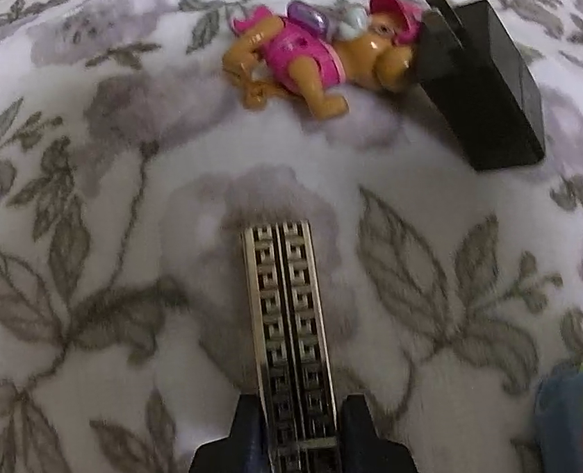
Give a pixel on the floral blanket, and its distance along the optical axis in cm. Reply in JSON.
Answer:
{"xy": [21, 239], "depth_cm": 14.0}

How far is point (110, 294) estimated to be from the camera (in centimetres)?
13.2

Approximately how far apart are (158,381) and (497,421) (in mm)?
109

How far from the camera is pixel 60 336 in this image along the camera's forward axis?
0.414ft

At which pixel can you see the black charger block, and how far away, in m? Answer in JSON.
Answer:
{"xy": [483, 93], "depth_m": 0.116}

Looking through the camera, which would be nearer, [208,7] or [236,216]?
[236,216]

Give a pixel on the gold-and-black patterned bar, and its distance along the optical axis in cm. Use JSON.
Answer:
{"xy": [292, 336], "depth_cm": 11.3}

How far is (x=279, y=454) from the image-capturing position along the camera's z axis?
105 mm

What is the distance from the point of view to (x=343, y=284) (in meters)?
0.133

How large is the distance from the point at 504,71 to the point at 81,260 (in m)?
0.152

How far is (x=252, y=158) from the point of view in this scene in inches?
5.91

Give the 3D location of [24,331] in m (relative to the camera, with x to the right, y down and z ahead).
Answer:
(-0.094, 0.030, 0.127)

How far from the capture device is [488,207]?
14.4cm

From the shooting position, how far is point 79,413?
4.60 inches

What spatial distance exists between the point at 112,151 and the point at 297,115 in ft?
0.234

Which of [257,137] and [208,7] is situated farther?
[208,7]

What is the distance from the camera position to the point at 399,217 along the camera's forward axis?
14.2cm

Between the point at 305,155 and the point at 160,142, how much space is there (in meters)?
0.055

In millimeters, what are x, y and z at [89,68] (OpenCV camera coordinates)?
(-92, -80, 171)

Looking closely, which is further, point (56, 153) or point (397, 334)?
point (56, 153)
